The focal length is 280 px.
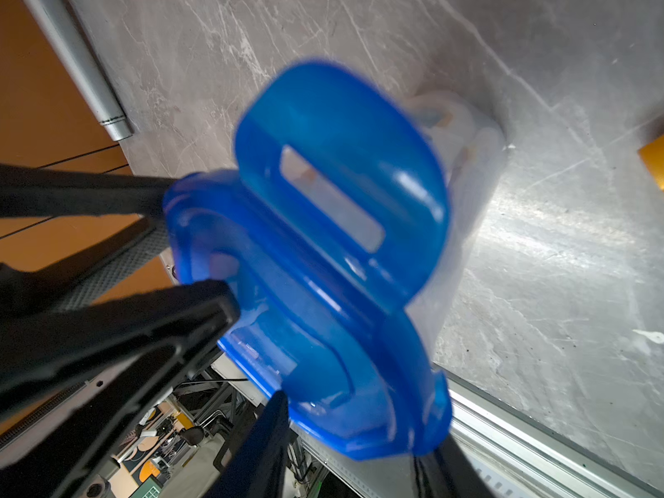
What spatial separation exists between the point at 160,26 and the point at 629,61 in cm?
34.0

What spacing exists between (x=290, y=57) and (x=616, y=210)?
21.2 cm

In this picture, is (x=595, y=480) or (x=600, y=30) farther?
(x=595, y=480)

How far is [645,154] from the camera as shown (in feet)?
0.342

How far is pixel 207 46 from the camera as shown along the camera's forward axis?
239 mm

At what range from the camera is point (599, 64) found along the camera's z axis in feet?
0.360

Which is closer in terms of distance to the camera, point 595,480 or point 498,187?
point 498,187

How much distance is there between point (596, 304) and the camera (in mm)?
157

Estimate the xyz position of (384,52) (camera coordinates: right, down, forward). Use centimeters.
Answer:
(3.1, -10.6, 15.8)

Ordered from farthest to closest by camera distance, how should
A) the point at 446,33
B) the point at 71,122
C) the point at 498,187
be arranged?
the point at 71,122 > the point at 498,187 > the point at 446,33

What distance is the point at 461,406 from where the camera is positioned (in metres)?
0.282

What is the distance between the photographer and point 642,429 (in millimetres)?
178

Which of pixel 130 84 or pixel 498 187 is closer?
pixel 498 187

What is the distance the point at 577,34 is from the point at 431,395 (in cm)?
14.8

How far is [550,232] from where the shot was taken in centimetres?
15.3

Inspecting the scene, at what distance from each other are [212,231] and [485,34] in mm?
149

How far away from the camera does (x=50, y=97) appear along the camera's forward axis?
1.443 ft

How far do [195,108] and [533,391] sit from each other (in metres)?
0.392

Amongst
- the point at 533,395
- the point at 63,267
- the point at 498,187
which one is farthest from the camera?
the point at 533,395

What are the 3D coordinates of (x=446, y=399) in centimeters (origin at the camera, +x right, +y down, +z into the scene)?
(2.6, 3.2, 6.3)

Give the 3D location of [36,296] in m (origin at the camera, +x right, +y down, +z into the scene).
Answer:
(-0.094, 0.014, 0.095)

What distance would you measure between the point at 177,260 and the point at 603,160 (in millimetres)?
183

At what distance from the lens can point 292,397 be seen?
0.294ft
